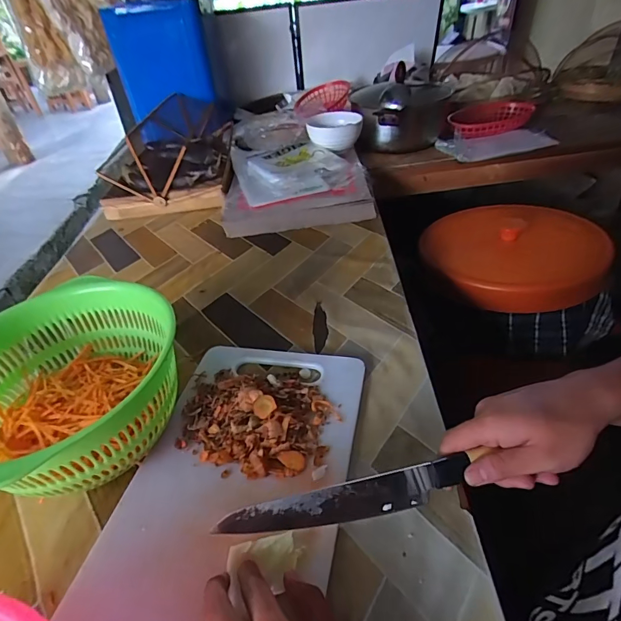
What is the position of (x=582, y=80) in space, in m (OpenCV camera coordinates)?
(0.748, -0.632, 1.109)

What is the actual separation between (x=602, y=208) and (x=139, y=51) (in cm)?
133.8

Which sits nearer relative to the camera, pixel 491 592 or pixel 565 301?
pixel 491 592

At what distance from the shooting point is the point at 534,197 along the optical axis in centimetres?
116.4

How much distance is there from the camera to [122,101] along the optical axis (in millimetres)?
1345

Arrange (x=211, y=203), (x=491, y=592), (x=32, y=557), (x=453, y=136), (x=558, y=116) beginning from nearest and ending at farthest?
1. (x=491, y=592)
2. (x=32, y=557)
3. (x=211, y=203)
4. (x=453, y=136)
5. (x=558, y=116)

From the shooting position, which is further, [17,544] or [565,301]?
[565,301]

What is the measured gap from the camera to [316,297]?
0.58 meters

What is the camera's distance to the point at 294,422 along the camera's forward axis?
0.40 meters

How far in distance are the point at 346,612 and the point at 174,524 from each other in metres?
0.16

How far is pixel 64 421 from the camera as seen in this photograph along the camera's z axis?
1.285ft

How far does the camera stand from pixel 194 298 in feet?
2.01

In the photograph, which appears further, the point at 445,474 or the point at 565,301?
the point at 565,301

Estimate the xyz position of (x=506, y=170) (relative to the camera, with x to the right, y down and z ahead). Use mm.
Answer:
(448, -320, 922)

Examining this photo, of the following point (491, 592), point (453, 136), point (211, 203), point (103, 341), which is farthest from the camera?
point (453, 136)

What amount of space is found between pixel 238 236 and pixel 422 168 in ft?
1.49

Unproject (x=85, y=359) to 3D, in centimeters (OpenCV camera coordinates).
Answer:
(-25.9, 5.6, 46.5)

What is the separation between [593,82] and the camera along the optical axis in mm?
1104

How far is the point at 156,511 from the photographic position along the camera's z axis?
0.36 m

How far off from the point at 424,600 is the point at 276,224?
1.951 ft

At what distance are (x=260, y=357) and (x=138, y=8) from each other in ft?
2.96

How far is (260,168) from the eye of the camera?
866 mm

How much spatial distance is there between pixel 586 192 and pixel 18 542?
1426 mm
